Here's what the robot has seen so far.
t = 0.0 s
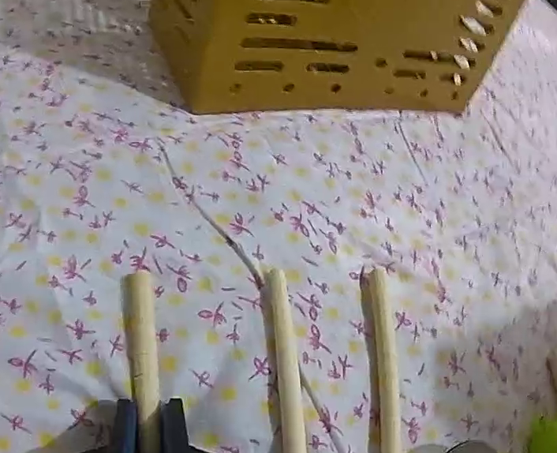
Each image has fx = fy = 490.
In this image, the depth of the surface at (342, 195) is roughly 18 cm.
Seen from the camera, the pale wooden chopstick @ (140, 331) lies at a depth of 13 cm.
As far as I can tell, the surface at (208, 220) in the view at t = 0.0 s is 15 cm from the camera.
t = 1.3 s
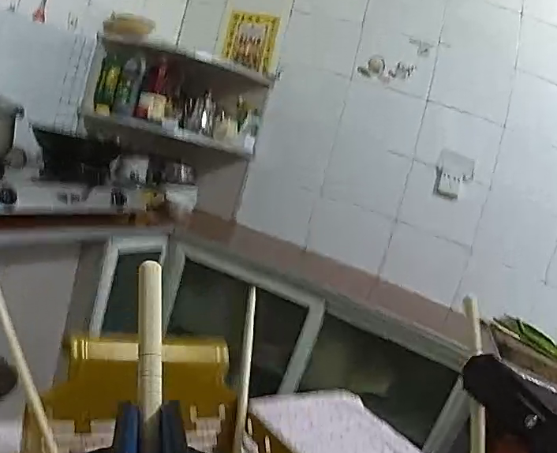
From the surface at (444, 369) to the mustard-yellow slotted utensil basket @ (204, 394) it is 119 cm.
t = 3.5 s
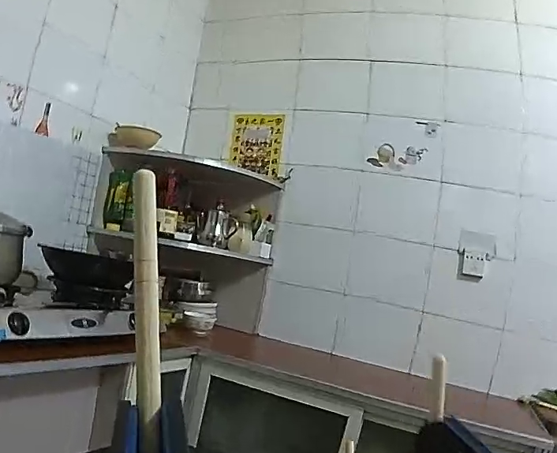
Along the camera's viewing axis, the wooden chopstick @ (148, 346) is 12 cm out.
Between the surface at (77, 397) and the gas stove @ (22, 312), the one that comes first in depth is the gas stove @ (22, 312).
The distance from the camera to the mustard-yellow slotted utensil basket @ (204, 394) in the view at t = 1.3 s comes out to 30 cm.
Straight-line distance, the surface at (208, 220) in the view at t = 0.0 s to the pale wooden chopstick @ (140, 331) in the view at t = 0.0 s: 4 cm.
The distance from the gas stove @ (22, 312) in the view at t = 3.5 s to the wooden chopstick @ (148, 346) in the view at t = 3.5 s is 95 cm.
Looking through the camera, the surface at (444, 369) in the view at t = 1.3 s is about 132 cm away.
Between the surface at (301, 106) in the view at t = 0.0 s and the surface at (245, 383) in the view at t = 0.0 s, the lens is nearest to the surface at (245, 383) in the view at t = 0.0 s.
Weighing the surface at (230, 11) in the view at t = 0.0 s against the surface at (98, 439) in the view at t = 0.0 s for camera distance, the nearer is the surface at (98, 439) in the view at t = 0.0 s.
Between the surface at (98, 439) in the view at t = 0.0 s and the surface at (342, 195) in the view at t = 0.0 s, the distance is 12 cm.
